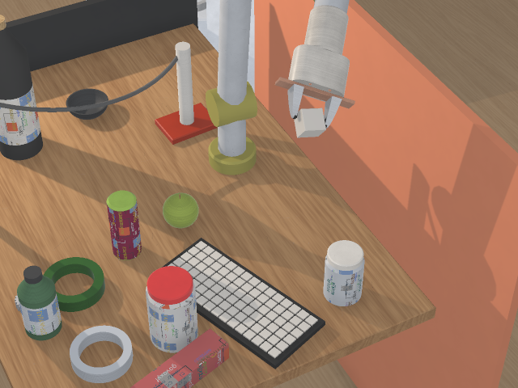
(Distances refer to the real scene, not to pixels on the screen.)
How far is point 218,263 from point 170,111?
472mm

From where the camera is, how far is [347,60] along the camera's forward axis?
1774mm

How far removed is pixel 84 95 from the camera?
92.36 inches

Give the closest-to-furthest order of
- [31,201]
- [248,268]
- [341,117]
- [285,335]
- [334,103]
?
[334,103] → [285,335] → [248,268] → [31,201] → [341,117]

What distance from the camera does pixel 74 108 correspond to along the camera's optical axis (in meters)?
2.106

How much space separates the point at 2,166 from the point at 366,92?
759 mm

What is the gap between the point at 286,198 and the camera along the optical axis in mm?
2140

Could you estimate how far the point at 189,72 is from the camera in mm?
2194

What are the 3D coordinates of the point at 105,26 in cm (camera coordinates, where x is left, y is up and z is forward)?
(34.3, 37.6, 245.9)

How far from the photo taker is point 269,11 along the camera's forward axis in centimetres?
259.0

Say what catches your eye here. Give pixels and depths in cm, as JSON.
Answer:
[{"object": "bowl", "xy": [87, 99], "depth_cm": 234.8}, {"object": "can", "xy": [124, 225], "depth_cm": 195.1}]

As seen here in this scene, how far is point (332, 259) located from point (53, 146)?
2.285 feet

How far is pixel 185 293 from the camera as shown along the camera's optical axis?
1.777 meters

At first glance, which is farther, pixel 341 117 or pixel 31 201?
pixel 341 117

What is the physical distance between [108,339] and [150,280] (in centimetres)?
15.5

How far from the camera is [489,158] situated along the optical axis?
1943mm

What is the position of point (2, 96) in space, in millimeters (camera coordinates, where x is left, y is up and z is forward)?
(492, 187, 2110)

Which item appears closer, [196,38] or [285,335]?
[285,335]
